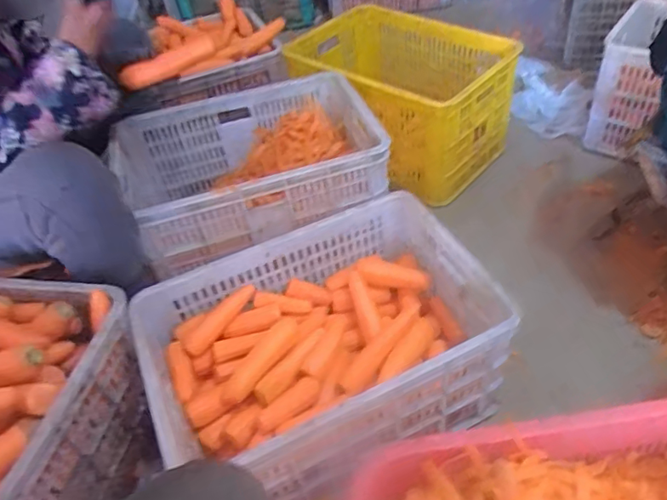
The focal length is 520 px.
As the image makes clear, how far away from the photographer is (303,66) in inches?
61.54

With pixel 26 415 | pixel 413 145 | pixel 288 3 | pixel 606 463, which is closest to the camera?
pixel 606 463

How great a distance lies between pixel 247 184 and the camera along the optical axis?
1016 millimetres

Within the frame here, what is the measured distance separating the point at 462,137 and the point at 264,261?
610 millimetres

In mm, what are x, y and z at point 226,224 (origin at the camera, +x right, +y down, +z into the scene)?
(-216, -53, 1080)

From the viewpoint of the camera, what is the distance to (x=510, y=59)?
126.8 centimetres

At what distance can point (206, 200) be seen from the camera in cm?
101.8

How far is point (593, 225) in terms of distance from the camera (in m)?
1.240

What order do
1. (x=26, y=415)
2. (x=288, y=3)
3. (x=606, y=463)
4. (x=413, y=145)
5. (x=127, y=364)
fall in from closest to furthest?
1. (x=606, y=463)
2. (x=26, y=415)
3. (x=127, y=364)
4. (x=413, y=145)
5. (x=288, y=3)

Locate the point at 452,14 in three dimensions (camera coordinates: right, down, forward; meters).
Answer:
(0.558, -1.103, 2.436)

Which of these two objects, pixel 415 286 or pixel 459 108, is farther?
pixel 459 108

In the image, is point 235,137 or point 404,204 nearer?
point 404,204

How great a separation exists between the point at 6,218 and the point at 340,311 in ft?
1.992

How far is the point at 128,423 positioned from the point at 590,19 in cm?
179.8

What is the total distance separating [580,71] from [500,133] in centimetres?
63.8

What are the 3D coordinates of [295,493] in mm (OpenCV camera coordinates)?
(-56, 366, 784)

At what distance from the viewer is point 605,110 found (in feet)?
4.581

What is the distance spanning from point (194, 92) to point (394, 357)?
1099 mm

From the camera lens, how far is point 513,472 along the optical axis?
1.962ft

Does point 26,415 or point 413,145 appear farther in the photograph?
point 413,145

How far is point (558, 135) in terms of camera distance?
1.546m

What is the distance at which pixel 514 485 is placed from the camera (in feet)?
1.944

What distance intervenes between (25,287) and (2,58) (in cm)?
53.9
